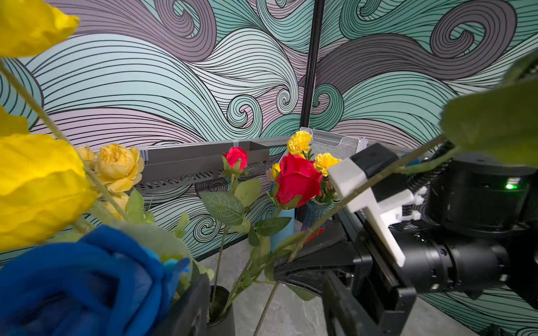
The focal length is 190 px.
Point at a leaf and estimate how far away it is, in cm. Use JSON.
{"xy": [223, 205], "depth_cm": 22.2}
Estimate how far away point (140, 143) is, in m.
0.497
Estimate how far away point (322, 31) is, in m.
0.762
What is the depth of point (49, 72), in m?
0.364
